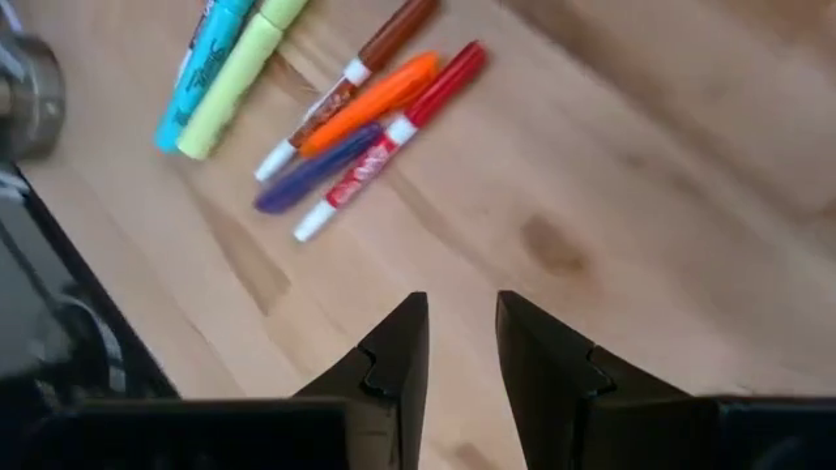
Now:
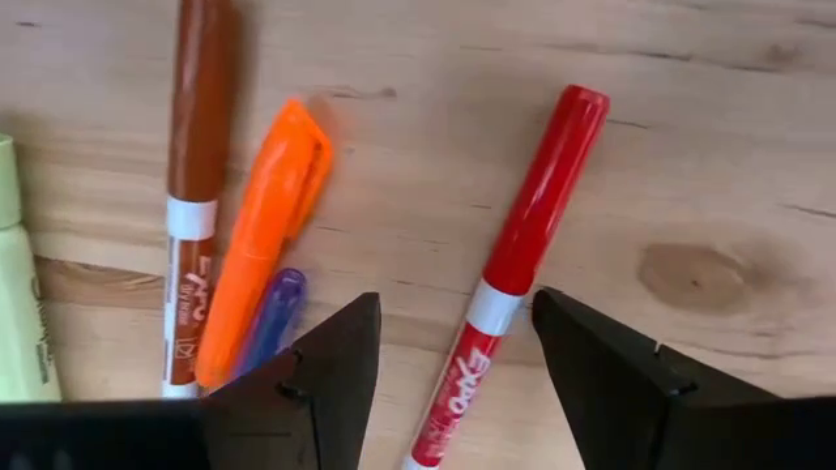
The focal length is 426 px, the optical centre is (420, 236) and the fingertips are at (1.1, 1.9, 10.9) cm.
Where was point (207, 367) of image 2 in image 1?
[309, 145]
